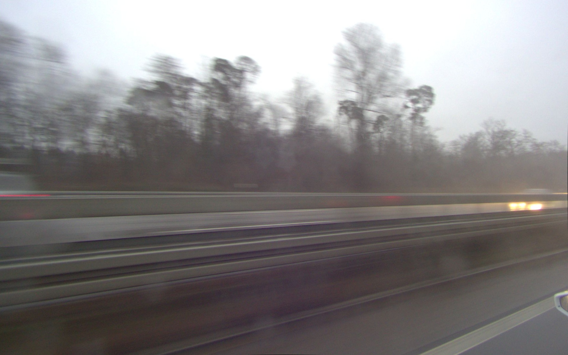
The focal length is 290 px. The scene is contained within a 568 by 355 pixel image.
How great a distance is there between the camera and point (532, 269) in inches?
201

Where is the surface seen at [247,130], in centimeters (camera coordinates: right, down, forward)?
(-535, -655, 4020)

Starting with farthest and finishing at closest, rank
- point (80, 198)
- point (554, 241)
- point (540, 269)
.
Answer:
point (554, 241) > point (540, 269) > point (80, 198)

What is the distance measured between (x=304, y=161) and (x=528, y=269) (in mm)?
29886

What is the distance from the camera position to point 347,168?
39.0 meters

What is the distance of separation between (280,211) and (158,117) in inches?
1248

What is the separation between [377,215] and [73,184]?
4285mm

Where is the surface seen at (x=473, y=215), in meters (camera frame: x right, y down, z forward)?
(4.60, 0.84, 7.16)

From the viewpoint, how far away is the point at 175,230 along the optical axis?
11.9 ft

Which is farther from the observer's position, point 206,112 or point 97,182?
point 206,112

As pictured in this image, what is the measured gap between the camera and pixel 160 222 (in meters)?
3.04

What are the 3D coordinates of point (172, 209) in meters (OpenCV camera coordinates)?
(-1.22, 0.31, 3.11)

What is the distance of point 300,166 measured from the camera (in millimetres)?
34229

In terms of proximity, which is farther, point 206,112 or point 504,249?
point 206,112

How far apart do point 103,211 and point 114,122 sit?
3718cm

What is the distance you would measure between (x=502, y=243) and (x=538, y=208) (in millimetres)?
4853

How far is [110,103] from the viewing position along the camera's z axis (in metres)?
34.4

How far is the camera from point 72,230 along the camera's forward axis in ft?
9.46

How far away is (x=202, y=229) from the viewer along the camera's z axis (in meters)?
3.90

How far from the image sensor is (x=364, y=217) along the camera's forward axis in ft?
17.9

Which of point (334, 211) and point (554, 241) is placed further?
point (554, 241)

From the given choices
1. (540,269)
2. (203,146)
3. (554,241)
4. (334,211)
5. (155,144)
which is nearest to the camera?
(334,211)

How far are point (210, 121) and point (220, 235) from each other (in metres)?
48.9
